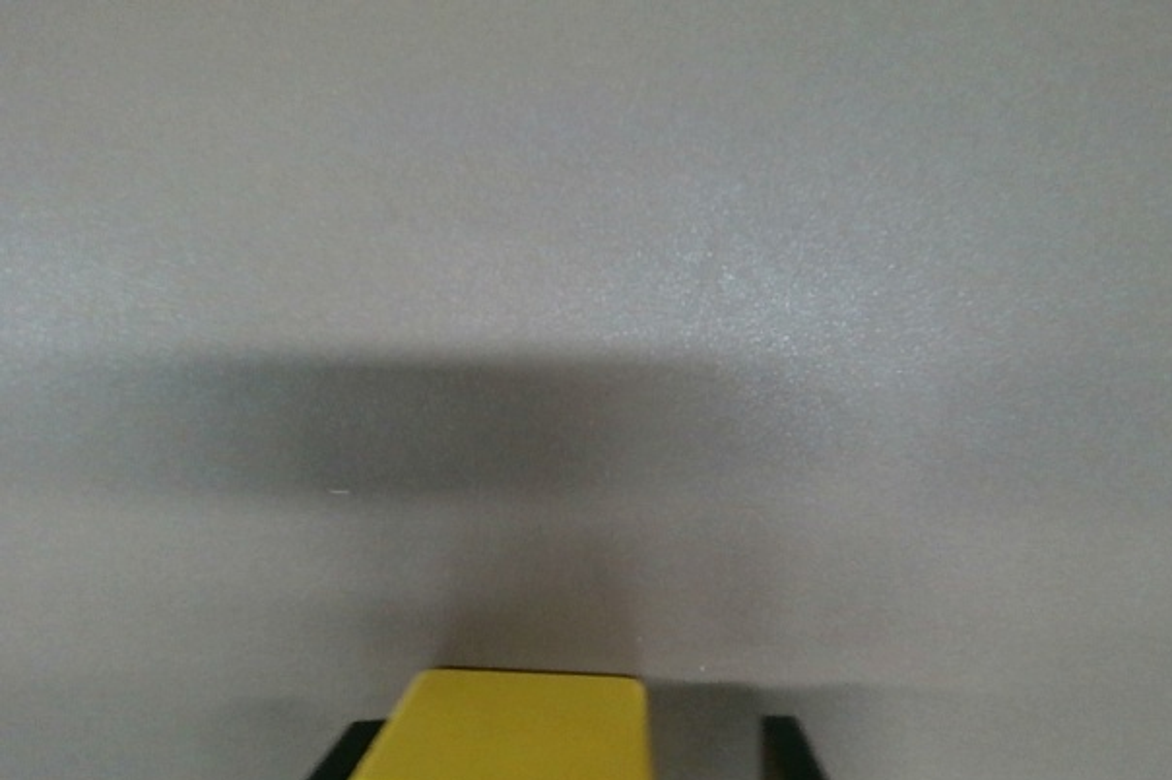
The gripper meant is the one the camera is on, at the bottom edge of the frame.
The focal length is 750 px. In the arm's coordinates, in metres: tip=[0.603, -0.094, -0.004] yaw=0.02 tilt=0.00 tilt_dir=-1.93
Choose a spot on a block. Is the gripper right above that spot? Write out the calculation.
Block: pixel (509, 777)
Going straight down, the gripper lands at: (576, 742)
Error right in the picture ≈ -0.008 m
Error up in the picture ≈ 0.015 m (measured in the arm's xy plane; from this camera angle, the point appears below the landing spot)
Picture right, in the arm's axes = (cos(yaw), sin(yaw)) = (cos(0.02), sin(0.02)) = (1.000, 0.020)
Picture up, in the arm's axes = (-sin(yaw), cos(yaw)) = (-0.020, 1.000)
Move = error right × picture right + error up × picture up = -0.008 × (1.000, 0.020) + 0.015 × (-0.020, 1.000) = (-0.008, 0.015) m
Target = tip + move = (0.603, -0.094) + (-0.008, 0.015) = (0.595, -0.079) m
Distance to move = √((-0.008)² + 0.015²) = 0.017 m
Lined up (within 0.02 m)? 0.017 < 0.02, so yes
